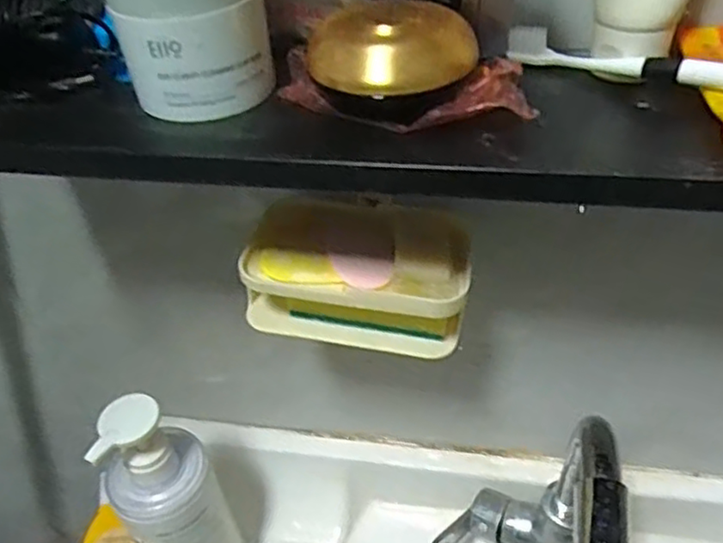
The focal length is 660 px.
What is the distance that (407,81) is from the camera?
0.979 ft

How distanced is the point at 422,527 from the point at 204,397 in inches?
9.81

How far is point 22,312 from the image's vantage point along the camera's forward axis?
2.048 ft

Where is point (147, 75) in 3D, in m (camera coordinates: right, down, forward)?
(-0.101, -0.092, 0.321)

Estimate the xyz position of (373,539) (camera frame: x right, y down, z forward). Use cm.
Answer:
(1.2, 26.2, 63.3)

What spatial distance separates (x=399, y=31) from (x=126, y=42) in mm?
127

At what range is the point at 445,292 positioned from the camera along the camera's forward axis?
1.239 feet

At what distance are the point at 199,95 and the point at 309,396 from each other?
1.191ft

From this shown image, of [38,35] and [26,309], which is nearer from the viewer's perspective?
[38,35]

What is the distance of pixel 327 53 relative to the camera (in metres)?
0.300

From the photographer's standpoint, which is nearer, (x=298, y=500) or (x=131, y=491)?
(x=131, y=491)

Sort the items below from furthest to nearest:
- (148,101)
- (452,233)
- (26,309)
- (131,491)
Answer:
(26,309) > (131,491) > (452,233) > (148,101)

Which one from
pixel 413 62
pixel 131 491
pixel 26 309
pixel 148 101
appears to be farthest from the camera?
pixel 26 309

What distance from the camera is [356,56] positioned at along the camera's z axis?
0.300 m

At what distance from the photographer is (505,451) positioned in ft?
1.967

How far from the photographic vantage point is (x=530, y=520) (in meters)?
0.541

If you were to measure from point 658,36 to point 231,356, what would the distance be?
428 mm

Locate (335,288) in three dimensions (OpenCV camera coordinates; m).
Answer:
(-0.015, 0.010, 0.383)

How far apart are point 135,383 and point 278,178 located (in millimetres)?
420

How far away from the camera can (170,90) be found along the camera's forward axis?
0.319m

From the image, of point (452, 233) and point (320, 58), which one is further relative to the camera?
point (452, 233)

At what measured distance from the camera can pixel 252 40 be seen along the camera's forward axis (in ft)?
1.057

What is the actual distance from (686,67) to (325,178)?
0.169 meters
